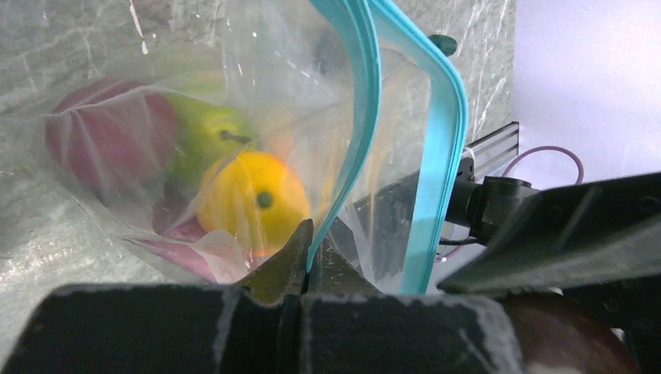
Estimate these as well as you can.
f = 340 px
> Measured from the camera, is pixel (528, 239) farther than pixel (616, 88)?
no
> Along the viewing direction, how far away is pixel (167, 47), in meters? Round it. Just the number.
0.24
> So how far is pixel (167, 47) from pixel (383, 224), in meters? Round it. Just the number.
0.31
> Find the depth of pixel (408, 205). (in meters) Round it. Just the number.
0.46
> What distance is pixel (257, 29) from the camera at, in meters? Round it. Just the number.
0.28
